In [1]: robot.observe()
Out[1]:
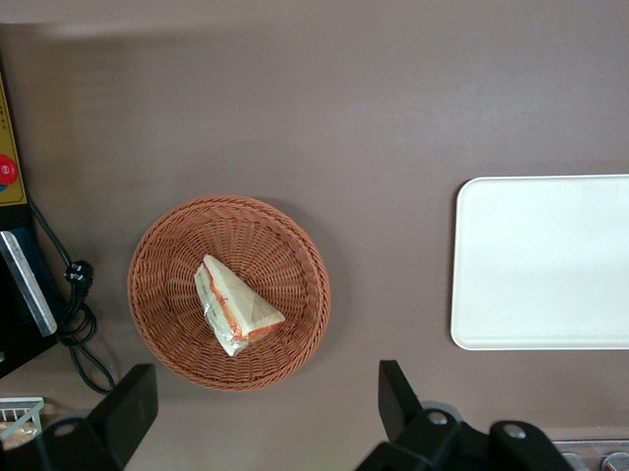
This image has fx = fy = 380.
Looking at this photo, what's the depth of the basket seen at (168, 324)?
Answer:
0.584 m.
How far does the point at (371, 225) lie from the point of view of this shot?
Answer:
0.566 m.
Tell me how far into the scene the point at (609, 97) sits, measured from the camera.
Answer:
0.517 m.
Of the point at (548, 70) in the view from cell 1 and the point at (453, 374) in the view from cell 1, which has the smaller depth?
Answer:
The point at (548, 70) in the view from cell 1.
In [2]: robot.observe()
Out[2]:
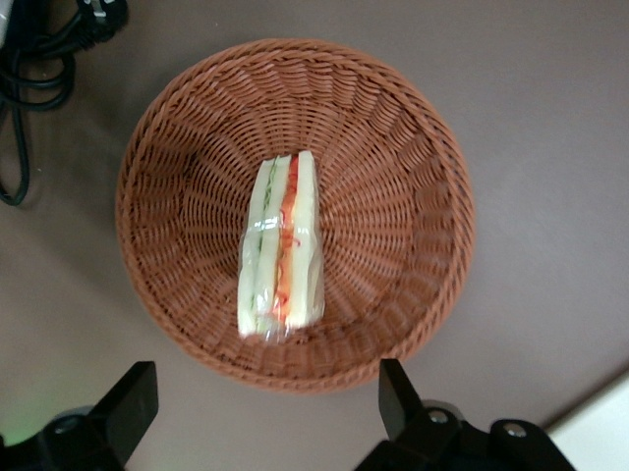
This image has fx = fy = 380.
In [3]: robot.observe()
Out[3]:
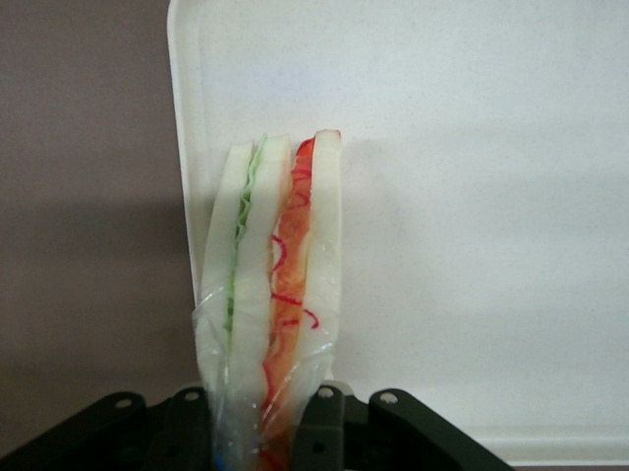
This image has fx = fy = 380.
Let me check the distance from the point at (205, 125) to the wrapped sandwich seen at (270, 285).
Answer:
0.104 m.
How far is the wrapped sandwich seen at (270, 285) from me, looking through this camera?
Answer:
0.123 m.
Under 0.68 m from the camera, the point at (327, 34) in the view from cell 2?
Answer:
Yes.
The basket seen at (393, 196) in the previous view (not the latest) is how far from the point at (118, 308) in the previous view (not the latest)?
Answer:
0.307 m.
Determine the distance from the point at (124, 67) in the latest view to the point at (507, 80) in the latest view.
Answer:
0.185 m.
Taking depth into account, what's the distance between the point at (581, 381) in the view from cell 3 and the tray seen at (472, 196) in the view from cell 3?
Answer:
0.131 m.
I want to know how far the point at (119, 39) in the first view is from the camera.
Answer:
0.533 m.
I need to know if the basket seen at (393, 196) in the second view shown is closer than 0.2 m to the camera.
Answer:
No.
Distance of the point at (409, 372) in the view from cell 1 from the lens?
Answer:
0.608 m.
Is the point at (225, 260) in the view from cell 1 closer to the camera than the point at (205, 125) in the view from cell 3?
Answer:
No.
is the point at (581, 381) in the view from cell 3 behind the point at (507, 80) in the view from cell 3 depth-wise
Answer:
Yes.
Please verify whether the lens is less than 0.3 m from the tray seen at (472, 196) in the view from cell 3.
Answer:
Yes.
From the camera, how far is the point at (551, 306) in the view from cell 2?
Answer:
0.356 m.
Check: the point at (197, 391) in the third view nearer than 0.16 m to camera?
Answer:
Yes.
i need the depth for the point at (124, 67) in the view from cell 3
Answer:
0.183 m.
